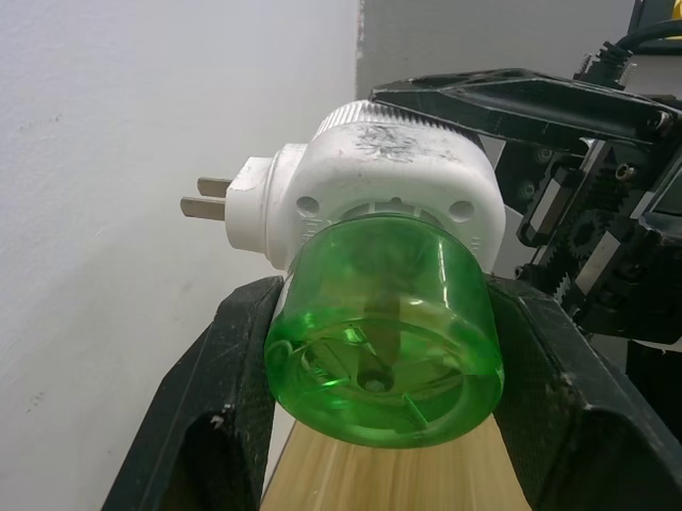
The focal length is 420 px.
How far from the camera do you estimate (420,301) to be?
0.067m

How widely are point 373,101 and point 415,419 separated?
0.071 m

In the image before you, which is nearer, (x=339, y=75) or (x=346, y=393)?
(x=346, y=393)

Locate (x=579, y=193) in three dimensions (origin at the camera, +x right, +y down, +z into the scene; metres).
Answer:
(0.064, -0.016, 0.112)

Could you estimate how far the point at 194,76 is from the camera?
8.97 inches

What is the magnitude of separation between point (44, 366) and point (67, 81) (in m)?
0.103

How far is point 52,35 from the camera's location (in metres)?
0.144

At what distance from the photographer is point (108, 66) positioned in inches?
6.62

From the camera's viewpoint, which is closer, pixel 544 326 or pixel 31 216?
pixel 544 326

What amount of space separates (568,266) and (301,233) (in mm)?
81

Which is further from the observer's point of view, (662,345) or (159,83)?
(159,83)

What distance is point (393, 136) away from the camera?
8.9cm

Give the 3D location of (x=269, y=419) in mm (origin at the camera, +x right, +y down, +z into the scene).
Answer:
(-13, 30, 76)

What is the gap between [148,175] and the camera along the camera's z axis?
0.649ft

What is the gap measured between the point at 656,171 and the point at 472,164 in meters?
0.049

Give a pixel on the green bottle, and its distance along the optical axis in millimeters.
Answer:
(387, 330), 68 millimeters

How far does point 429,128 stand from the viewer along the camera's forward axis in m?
0.094

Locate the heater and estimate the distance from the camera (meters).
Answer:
[390, 176], 0.083 meters

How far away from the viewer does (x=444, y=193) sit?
0.084 meters
